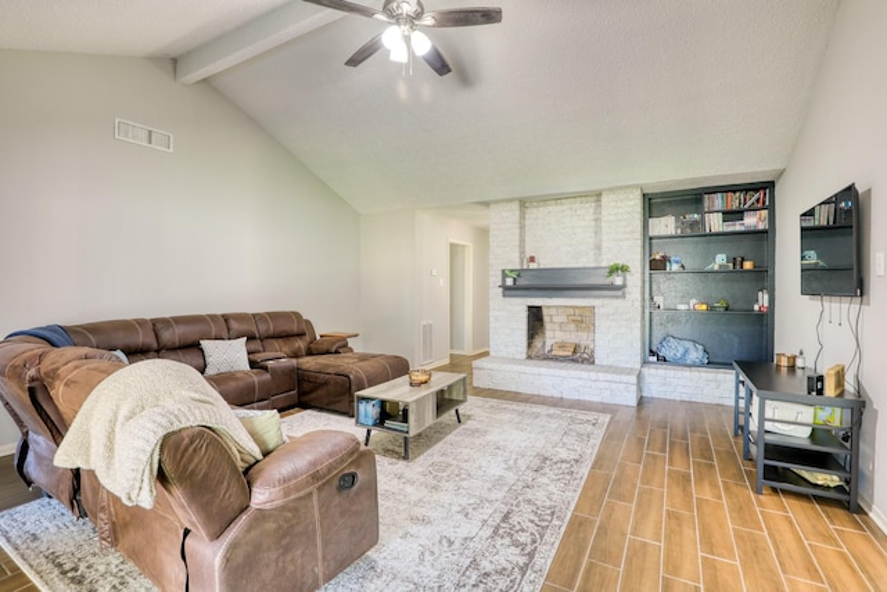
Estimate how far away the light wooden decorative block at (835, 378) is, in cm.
233.2
